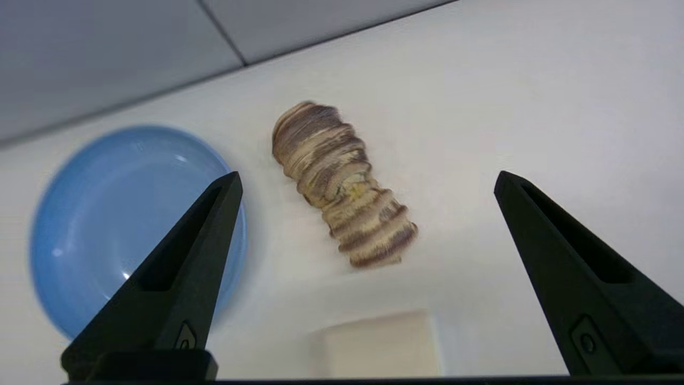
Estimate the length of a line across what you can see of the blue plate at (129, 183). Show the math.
Physical size ≈ 18.7 cm
Edges: (35, 288), (181, 132)
Apparent size = sqrt((181 - 35)^2 + (288 - 132)^2) = 214 px
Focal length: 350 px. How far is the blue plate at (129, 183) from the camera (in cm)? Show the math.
Depth = focal length * physical size / apparent size = 350 * 18.7 / 214 = 30.6 cm
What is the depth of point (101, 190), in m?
0.335
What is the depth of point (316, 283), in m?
0.306
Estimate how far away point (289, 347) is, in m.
0.300
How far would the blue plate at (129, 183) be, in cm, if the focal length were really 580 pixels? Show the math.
Depth = focal length * physical size / apparent size = 580 * 18.7 / 214 = 50.7 cm
